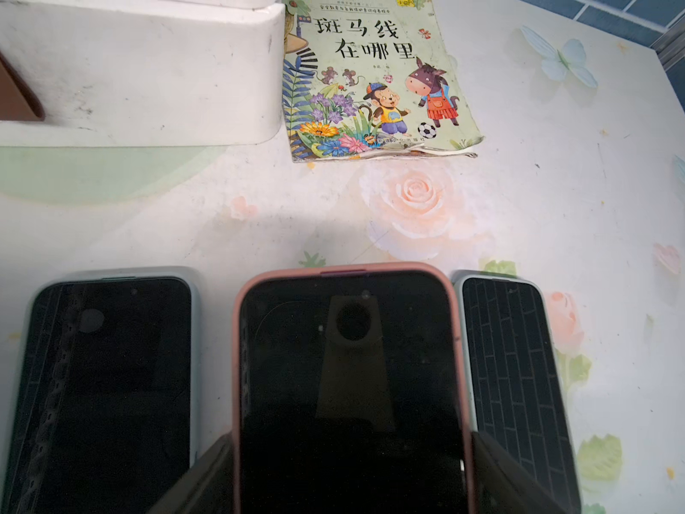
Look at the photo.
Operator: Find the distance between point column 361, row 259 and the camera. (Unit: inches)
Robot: About 7.9 in from the camera.
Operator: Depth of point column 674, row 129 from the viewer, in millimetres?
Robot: 375 mm or so.
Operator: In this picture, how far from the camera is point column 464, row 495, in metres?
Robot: About 0.078 m.
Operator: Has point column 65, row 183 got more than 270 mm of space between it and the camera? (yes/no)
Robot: no
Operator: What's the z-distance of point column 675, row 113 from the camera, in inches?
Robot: About 15.4 in from the camera.
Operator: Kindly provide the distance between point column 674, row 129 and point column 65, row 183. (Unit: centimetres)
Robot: It's about 64.2 cm.
